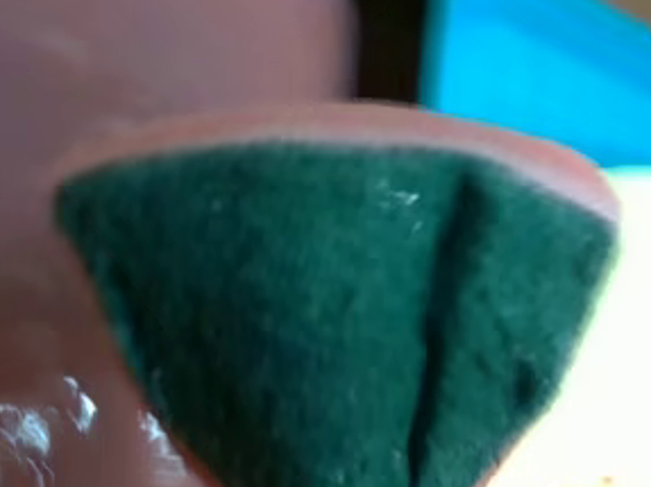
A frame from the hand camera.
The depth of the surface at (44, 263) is 17.7 cm.
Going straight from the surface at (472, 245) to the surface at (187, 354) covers 3.2 cm.
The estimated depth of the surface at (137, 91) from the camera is 19.5 cm.
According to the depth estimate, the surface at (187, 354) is 7.6 cm from the camera.
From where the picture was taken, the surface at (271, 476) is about 7.1 cm away.
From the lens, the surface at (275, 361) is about 7.2 cm away.
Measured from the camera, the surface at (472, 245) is 7.8 cm away.
